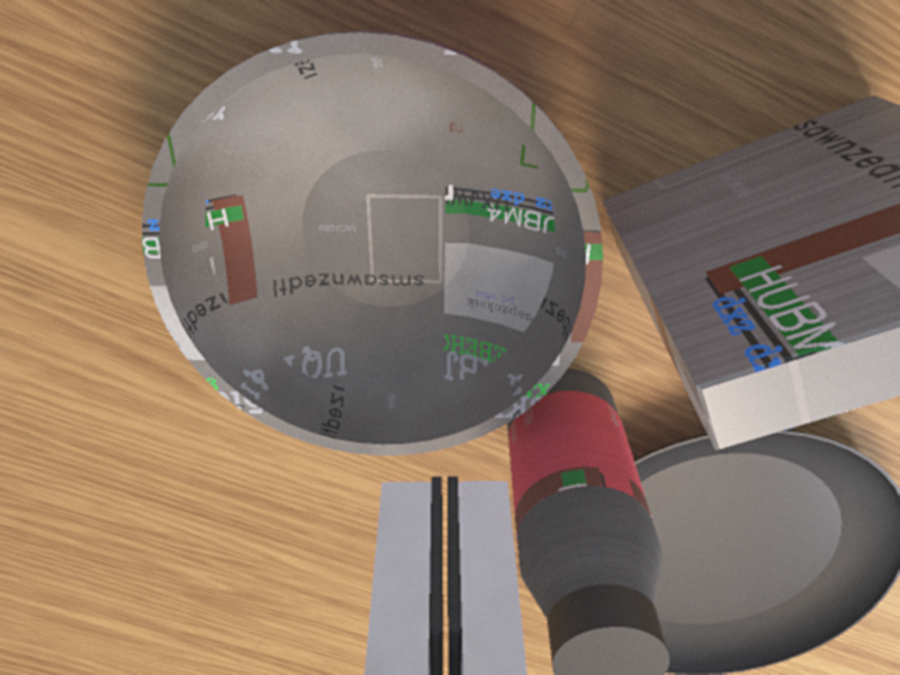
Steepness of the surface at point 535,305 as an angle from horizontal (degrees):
43
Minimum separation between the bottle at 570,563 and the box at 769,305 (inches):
2
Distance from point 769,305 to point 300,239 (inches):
6
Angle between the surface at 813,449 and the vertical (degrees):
63
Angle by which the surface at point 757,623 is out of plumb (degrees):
69
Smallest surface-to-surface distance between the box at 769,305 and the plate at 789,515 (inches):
3
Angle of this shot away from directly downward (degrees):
31
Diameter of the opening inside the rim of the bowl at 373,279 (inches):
5
